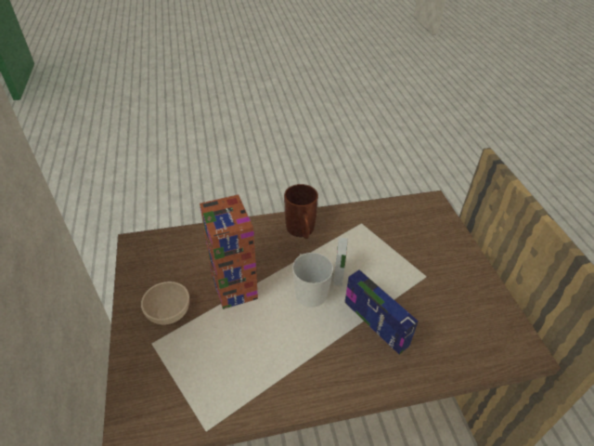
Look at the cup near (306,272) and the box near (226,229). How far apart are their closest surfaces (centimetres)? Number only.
7.2
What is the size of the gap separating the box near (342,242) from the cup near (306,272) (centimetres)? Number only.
1.3
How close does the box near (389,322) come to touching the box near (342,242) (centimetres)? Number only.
3.5
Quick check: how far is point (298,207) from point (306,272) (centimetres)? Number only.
14.7
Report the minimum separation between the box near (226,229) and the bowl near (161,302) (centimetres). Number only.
5.8
